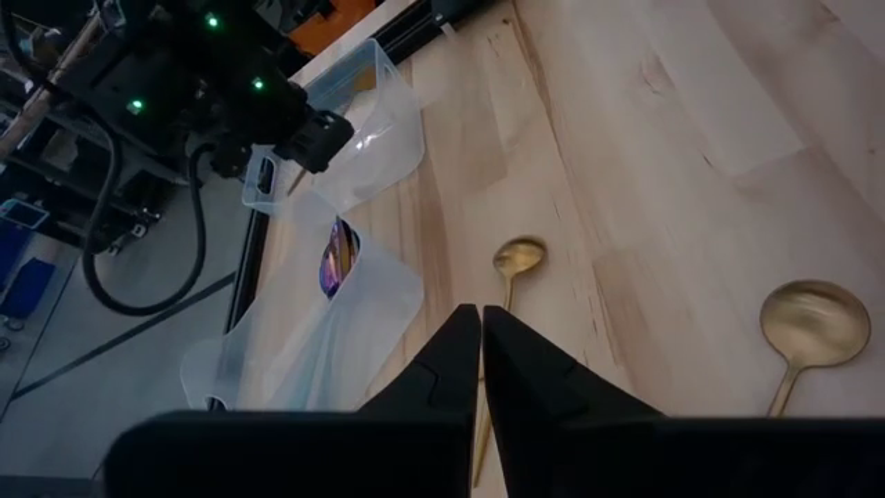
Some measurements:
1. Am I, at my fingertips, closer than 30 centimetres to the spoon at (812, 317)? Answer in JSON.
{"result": true}
